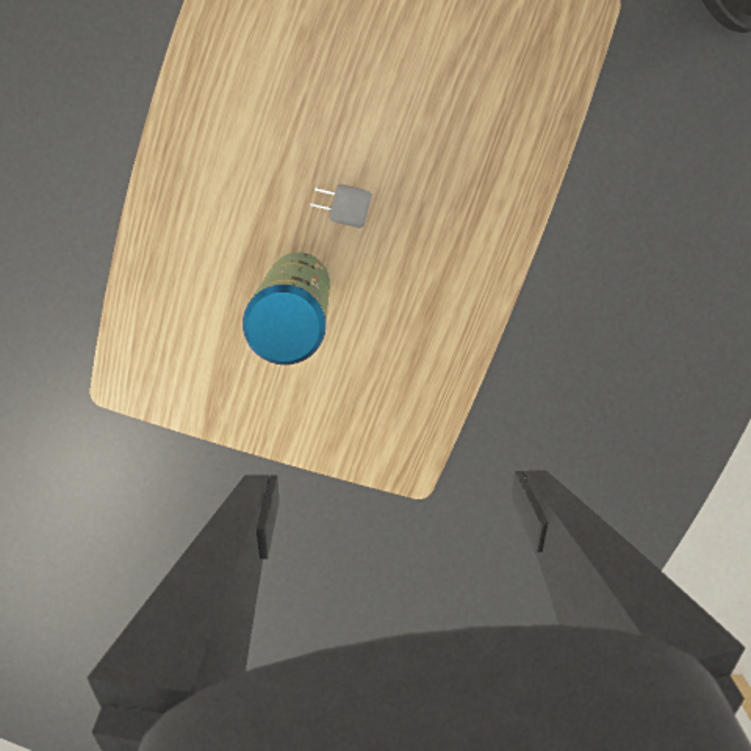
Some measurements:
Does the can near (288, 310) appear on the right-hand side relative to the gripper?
No.
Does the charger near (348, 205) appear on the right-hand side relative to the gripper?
No.
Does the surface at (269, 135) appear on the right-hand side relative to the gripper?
No.
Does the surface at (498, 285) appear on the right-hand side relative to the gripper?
Yes.
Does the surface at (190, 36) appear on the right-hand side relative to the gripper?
No.
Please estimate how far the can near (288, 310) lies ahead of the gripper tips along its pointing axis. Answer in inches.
8.8
